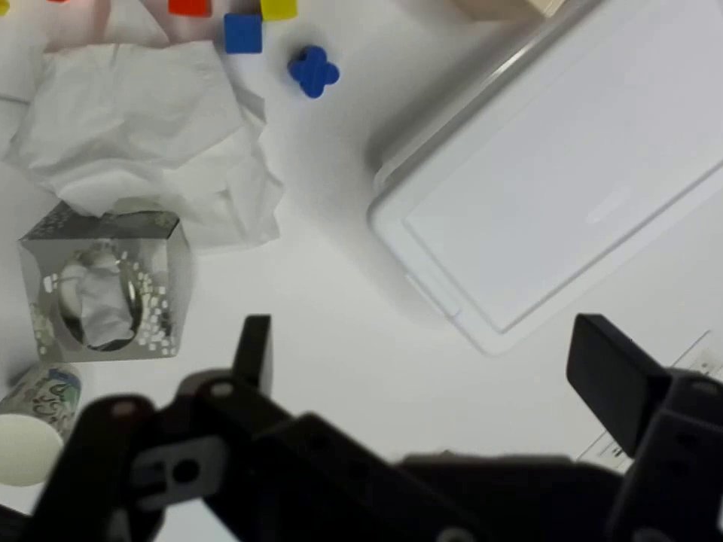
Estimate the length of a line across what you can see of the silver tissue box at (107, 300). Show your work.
Actual span ≈ 12.4 cm
Edge pixels: (104, 214), (110, 361)
Apparent span = √((110 − 104)² + (361 − 214)²) = 147 px
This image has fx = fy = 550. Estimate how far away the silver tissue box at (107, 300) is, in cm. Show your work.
Distance from the camera = focal length × actual span ÷ apparent span = 550 × 12.4 ÷ 147 = 46.4 cm
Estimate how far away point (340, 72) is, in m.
0.524
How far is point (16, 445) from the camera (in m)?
0.506
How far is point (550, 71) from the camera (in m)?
0.430
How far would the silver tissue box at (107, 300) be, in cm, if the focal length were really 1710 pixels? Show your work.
Distance from the camera = focal length × actual span ÷ apparent span = 1710 × 12.4 ÷ 147 = 144.2 cm
